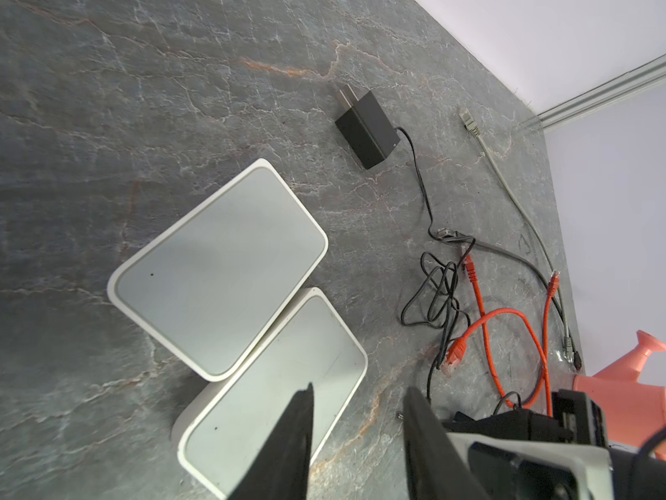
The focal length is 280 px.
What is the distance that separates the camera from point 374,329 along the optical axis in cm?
23.5

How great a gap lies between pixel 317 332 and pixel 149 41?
0.619ft

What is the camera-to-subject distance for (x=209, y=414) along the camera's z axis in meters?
0.141

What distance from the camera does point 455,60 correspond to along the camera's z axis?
1.320 ft

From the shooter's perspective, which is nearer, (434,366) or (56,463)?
(56,463)

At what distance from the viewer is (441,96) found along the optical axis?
360 mm

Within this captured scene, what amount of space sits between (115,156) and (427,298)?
0.858ft

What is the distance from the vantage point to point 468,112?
374 mm

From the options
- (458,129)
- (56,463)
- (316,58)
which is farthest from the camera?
(458,129)

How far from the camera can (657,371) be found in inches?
19.62

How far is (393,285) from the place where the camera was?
25.6cm

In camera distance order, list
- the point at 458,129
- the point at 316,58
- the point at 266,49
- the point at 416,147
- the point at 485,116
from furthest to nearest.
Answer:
the point at 485,116, the point at 458,129, the point at 416,147, the point at 316,58, the point at 266,49

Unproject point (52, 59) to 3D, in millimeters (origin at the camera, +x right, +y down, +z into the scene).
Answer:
(-135, -86, 145)

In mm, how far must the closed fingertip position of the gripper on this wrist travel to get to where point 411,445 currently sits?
23

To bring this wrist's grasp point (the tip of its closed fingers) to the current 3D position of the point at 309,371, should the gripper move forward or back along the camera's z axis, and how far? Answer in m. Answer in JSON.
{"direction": "forward", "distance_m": 0.078}

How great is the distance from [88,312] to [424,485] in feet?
0.511

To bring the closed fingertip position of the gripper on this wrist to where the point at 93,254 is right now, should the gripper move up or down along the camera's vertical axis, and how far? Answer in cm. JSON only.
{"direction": "up", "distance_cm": 4.8}

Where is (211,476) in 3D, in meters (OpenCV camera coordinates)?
(-0.056, 0.099, 0.137)

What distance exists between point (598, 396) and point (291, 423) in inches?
25.34

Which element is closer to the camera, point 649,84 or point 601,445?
point 601,445

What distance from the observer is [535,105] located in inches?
24.50

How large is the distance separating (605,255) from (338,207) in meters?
0.678

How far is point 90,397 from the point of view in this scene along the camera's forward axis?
136 mm

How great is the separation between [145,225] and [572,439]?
258mm

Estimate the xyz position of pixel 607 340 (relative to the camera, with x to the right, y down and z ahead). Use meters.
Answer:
(0.584, 0.179, 0.554)

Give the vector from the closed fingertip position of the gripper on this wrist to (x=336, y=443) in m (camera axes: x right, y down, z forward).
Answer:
(-0.003, 0.078, 0.106)

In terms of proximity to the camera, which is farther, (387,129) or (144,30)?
(387,129)
